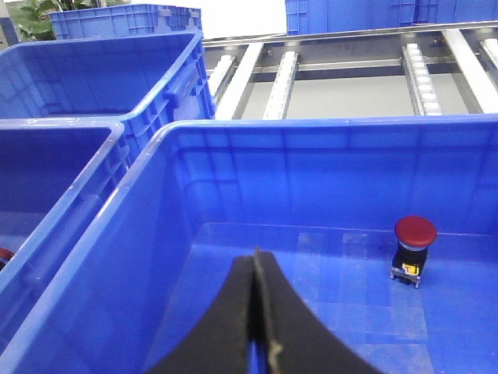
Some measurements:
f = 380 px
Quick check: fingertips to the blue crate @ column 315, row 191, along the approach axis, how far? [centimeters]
Still 33.4 cm.
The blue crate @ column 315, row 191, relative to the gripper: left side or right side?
The answer is right.
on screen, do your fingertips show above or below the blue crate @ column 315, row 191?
The fingertips appear below the blue crate @ column 315, row 191 in the camera image.
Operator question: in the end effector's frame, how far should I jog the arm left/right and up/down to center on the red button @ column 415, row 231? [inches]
It's 6.5 in right and 4.6 in down.
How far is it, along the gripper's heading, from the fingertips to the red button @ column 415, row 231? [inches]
9.8 in ahead.
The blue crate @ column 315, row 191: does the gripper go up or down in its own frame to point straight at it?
You'd move down.
